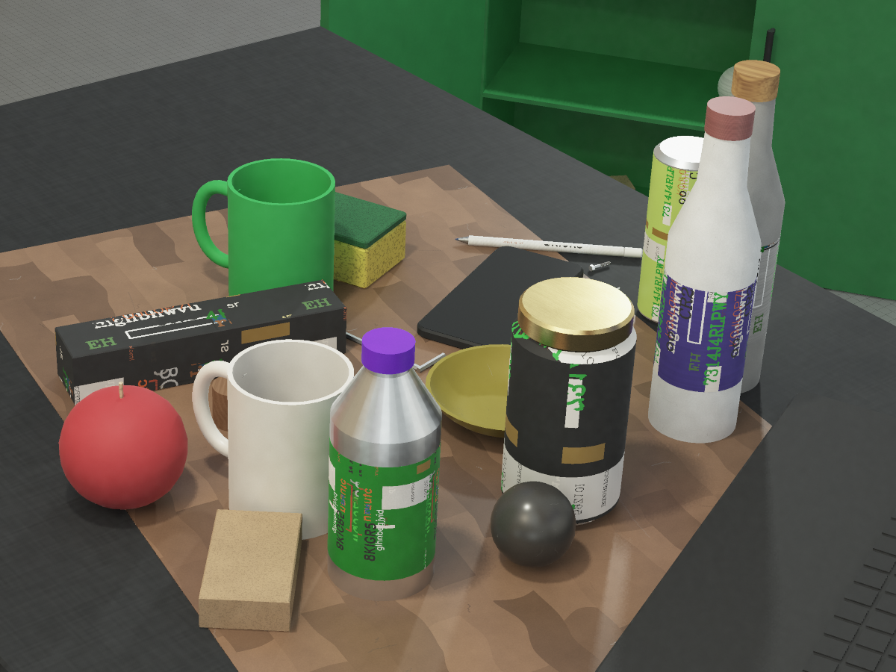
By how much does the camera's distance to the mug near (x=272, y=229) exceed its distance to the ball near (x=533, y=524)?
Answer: 0.22 m
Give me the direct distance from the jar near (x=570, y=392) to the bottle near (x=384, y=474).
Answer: 0.13 m
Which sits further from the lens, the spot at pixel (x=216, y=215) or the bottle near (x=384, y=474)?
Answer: The spot at pixel (x=216, y=215)
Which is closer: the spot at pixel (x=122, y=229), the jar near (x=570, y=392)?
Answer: The jar near (x=570, y=392)
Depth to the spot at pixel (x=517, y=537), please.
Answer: 1.17 m
